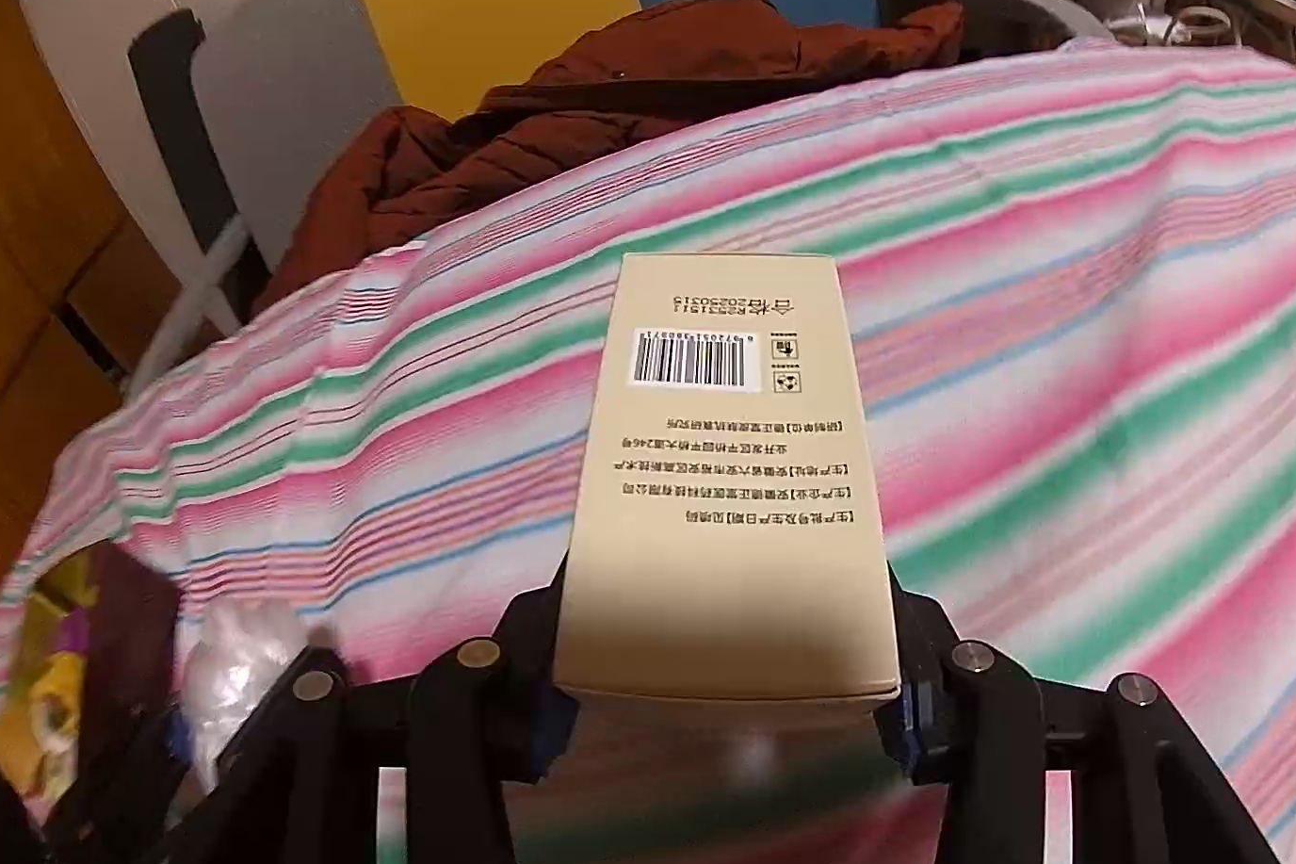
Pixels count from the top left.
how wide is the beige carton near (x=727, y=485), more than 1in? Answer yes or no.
yes
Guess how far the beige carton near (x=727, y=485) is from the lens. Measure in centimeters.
9.5cm
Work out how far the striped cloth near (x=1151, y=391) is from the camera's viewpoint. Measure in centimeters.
15.0cm
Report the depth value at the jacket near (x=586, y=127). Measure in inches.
16.2in
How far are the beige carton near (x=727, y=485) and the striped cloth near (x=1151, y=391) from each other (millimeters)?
149mm
